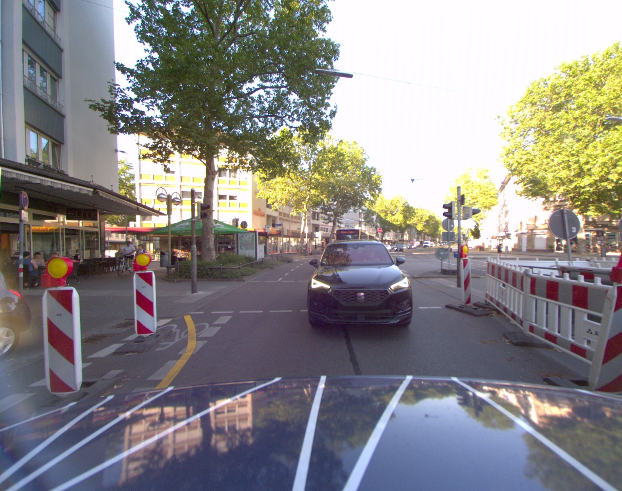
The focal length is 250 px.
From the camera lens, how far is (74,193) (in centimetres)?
890

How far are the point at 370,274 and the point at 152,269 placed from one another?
17880 millimetres

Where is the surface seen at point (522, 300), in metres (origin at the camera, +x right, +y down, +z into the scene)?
(3.18, 0.82, 3.63)

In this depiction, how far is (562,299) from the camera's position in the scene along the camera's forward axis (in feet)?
9.68

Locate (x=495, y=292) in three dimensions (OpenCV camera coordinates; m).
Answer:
(3.81, 0.96, 5.05)

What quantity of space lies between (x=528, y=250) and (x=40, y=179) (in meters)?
54.8

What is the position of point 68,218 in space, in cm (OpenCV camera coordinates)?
(-1158, -131, 1287)

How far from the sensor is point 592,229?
35670 mm

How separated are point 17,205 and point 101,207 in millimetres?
8866

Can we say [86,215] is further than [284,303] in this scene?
Yes

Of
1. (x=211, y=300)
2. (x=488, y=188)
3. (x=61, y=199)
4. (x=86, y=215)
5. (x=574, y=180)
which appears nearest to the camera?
(x=211, y=300)

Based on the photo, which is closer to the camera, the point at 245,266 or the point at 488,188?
the point at 245,266

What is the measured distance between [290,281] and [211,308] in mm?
4712

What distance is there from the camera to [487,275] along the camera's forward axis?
5477 mm

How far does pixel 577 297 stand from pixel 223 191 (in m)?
33.6

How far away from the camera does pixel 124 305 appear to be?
393 centimetres

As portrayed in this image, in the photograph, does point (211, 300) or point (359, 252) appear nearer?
point (359, 252)

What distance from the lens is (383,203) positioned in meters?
73.0

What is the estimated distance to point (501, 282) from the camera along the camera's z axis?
4629mm

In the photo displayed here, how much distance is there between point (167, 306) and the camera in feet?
24.2

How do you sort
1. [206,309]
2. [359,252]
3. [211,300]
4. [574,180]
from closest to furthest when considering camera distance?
1. [359,252]
2. [206,309]
3. [211,300]
4. [574,180]

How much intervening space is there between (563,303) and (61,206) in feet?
59.5

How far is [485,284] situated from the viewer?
16.9ft
